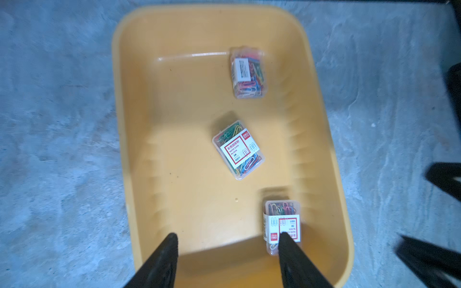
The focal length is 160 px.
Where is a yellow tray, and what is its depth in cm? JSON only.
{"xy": [172, 43], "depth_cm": 24.1}
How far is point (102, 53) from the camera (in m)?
0.245
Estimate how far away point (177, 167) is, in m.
0.241
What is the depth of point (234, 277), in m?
0.223
